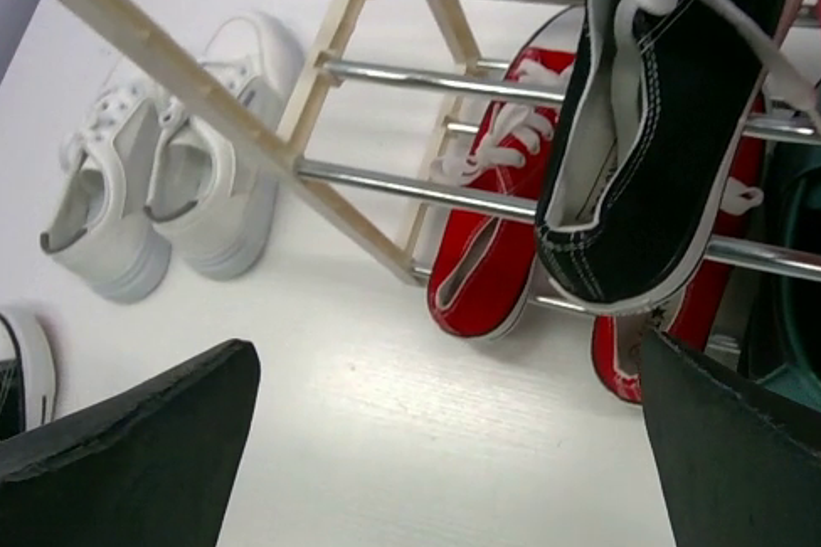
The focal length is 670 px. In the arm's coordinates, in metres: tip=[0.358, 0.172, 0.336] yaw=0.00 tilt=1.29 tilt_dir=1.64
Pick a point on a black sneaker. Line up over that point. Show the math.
Black sneaker: pixel (683, 73)
Where the gripper would land: (585, 476)
Offset right in the image ≈ 0.066 m
Offset up in the image ≈ 0.098 m
Image right, in the arm's axes = (cos(yaw), sin(yaw)) = (cos(0.00), sin(0.00)) = (1.000, 0.000)
Image up, in the arm's axes = (-sin(yaw), cos(yaw)) = (0.000, 1.000)
Move = offset right × image right + offset up × image up = 0.066 × (1.000, 0.000) + 0.098 × (0.000, 1.000) = (0.066, 0.098) m
Target = tip + move = (0.358, 0.172) + (0.066, 0.098) = (0.424, 0.270) m
Distance to move = √(0.066² + 0.098²) = 0.118 m
Already lined up (within 0.02 m)? 0.118 ≥ 0.02, so no
